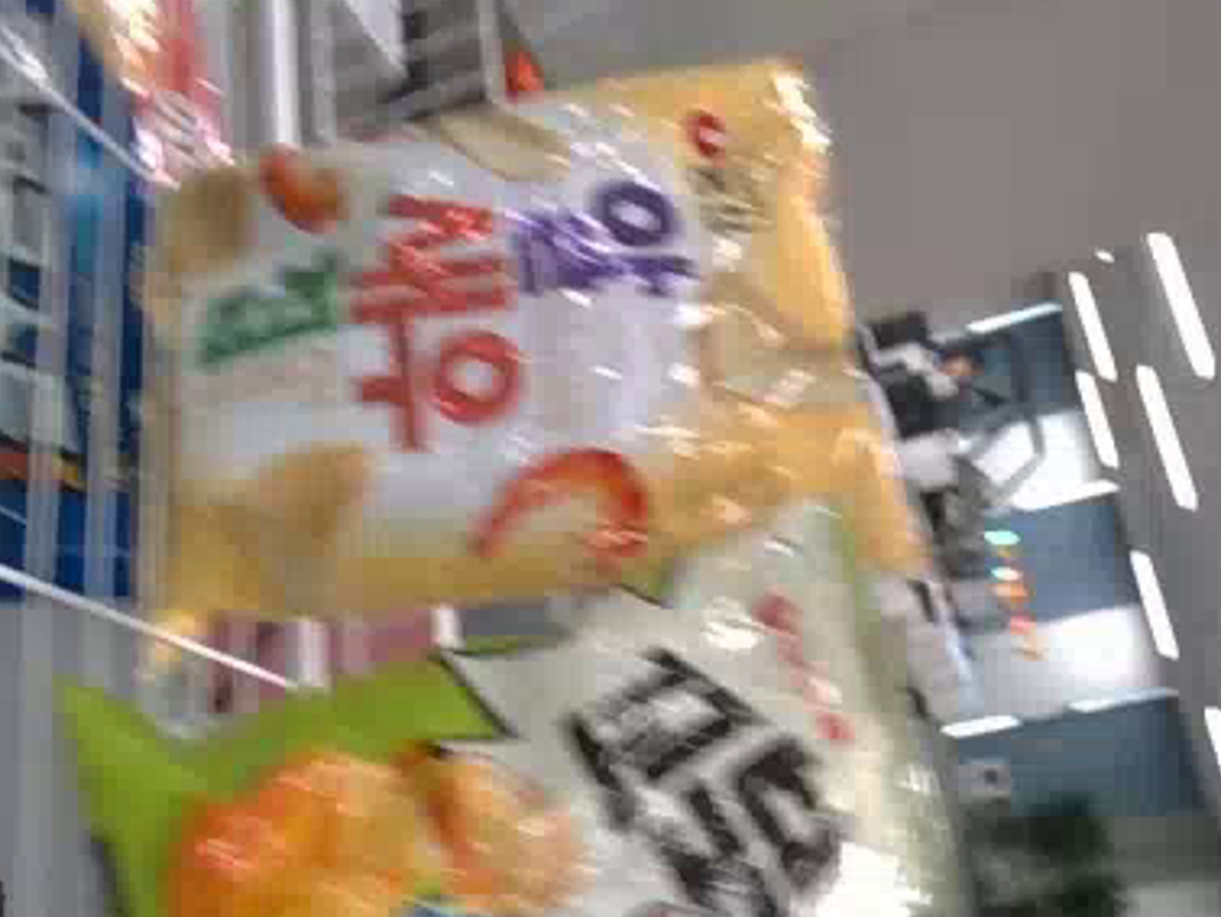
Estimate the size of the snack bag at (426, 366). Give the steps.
Actual size ≈ 20.7 cm
Edges: (163, 415), (844, 290)
Size in the image = √((844 − 163)² + (415 − 290)²) = 692 px
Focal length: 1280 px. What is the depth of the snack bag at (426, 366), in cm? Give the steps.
Depth = focal length × actual size / size in the image = 1280 × 20.7 / 692 = 38.3 cm
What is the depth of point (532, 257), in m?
0.372
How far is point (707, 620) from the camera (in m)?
0.341
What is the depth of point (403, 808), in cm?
31.1
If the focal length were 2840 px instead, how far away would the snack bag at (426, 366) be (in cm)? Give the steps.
Depth = focal length × actual size / size in the image = 2840 × 20.7 / 692 = 85.0 cm
